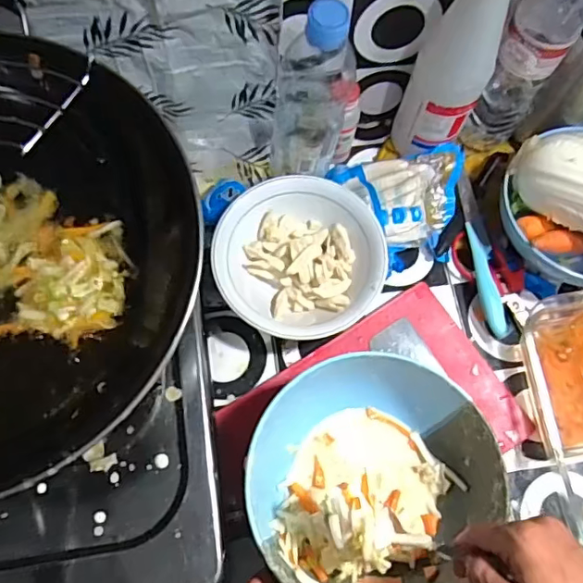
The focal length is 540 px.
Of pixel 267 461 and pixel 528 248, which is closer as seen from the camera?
pixel 267 461

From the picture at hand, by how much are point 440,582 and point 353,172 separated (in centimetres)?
38.0

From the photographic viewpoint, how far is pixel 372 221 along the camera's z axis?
53.9 centimetres

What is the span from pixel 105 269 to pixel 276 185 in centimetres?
21.7

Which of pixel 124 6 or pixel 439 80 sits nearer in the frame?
pixel 124 6

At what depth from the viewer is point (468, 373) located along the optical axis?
540 mm

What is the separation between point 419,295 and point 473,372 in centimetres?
9.3

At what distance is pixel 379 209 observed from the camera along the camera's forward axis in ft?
1.840

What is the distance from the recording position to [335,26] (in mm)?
401

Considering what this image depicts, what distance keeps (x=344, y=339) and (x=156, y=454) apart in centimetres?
22.5

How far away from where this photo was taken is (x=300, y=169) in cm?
54.4

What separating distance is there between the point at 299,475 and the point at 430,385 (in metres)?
0.142

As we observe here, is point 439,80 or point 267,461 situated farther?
point 439,80

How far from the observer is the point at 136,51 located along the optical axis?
1.630 ft

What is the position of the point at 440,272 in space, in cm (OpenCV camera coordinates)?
(16.1, -2.0, 58.5)

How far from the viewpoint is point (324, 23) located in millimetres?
399

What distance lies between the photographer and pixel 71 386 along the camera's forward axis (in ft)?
1.250

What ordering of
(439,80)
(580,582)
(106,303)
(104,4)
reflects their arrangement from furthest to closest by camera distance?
(439,80), (104,4), (106,303), (580,582)

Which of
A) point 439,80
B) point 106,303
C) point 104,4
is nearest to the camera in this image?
point 106,303

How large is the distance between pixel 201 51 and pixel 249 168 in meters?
0.144

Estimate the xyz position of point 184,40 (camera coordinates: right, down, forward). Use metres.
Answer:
(-0.097, -0.229, 0.493)

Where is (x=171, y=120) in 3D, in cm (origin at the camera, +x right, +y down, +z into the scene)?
(-12.9, -18.3, 58.2)

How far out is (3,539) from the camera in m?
0.471
